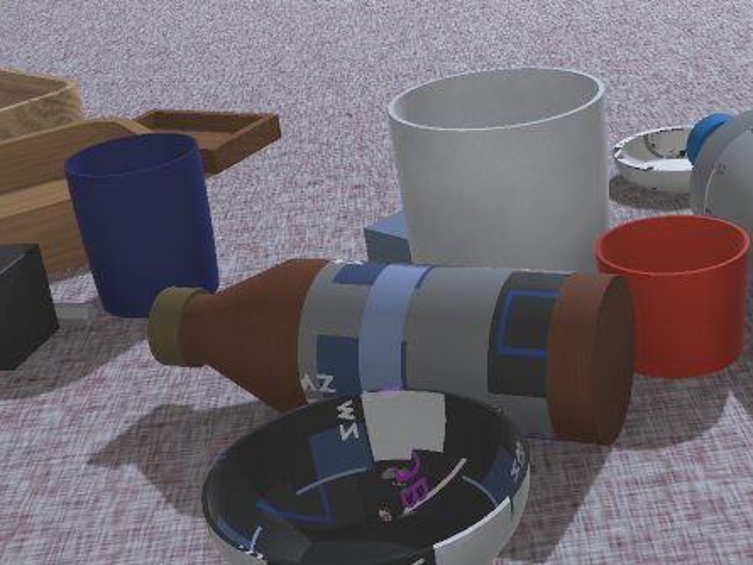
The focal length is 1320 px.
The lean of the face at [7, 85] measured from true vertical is 0 deg.
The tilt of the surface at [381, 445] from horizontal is 58 deg.
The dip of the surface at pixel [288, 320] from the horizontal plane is 51 deg.
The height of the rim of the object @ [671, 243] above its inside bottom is 0.039 m.
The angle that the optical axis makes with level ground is 23 deg.
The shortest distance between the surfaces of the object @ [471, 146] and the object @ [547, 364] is 0.018 m.
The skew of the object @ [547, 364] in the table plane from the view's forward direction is 63 deg.
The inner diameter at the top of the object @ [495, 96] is 0.080 m.
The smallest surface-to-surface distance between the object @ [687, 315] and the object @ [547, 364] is 0.010 m.
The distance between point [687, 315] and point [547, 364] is 0.075 m.
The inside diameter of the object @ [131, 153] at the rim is 0.056 m.
